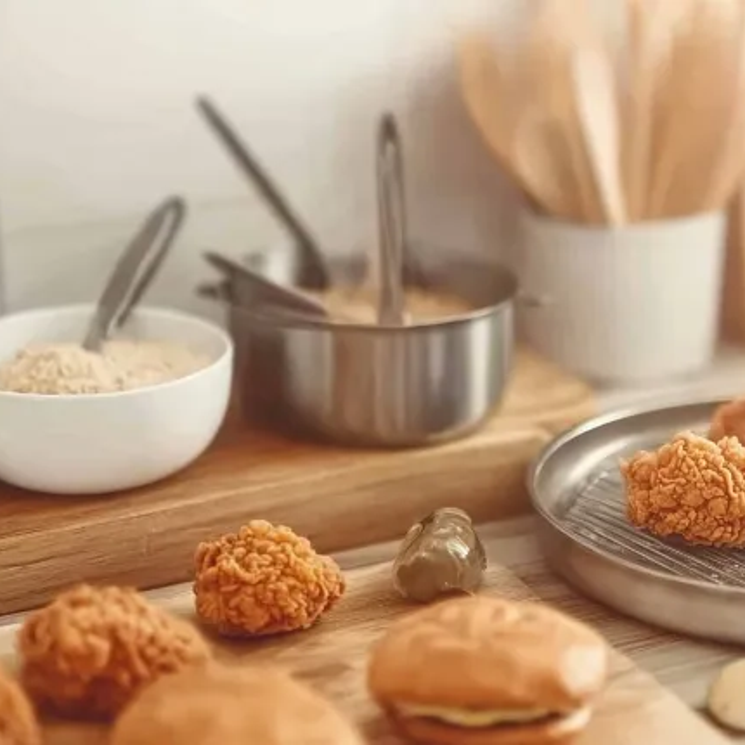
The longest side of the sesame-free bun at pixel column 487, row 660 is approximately 0.10 m.
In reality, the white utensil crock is 0.12 m wide.
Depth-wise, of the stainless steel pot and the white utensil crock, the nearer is the stainless steel pot.
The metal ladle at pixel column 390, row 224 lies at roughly 1.28 m from the camera.
